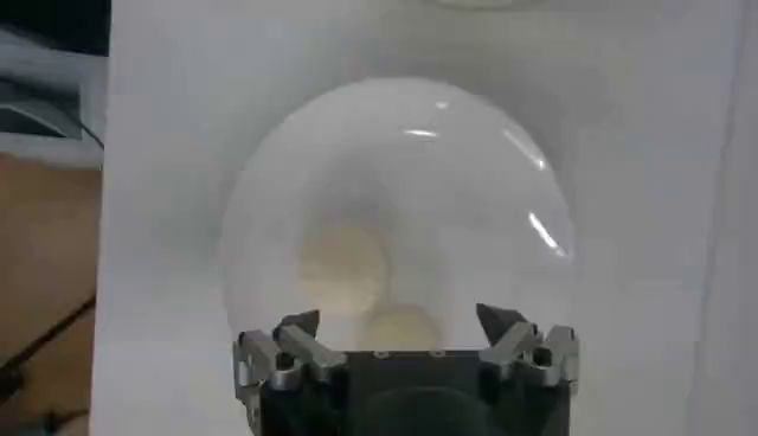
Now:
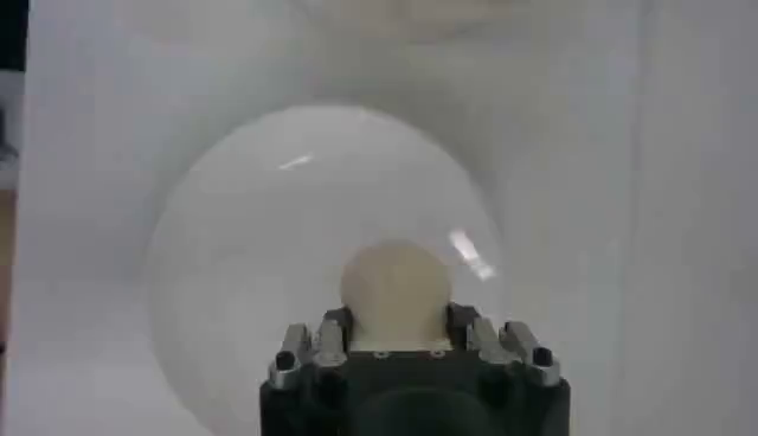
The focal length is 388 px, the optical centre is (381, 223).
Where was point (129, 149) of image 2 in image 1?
[208, 124]
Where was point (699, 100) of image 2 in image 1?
out of view
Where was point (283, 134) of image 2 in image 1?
[357, 109]
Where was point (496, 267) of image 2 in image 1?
[571, 253]
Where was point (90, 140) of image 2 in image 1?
[173, 114]
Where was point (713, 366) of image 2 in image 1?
out of view
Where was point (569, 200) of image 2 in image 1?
[652, 185]
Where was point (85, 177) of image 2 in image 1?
[168, 150]
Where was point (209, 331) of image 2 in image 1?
[279, 304]
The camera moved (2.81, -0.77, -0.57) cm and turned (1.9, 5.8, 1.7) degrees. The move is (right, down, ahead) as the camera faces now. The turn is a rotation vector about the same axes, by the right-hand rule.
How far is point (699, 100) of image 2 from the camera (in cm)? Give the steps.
In image 1: out of view, so can't triangulate
Depth by eye ≈ 46.1 cm
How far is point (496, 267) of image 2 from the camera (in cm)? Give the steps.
In image 1: (571, 253)
Lens distortion: small
With the camera's turn undone = (571, 253) rotated by (-1.9, -5.8, -1.7) degrees = (526, 260)
Shift in x = 526 − 496 = 30 px
Pixels from centre = 526 − 381 = 145 px
Depth = (focal length × move right − pixels from centre × move ahead) ÷ shift = (388 × 2.81 − 145 × (-0.57)) ÷ 30 = (1090.28 − (-82.65)) ÷ 30 = 1172.93 ÷ 30 = 39.1 cm
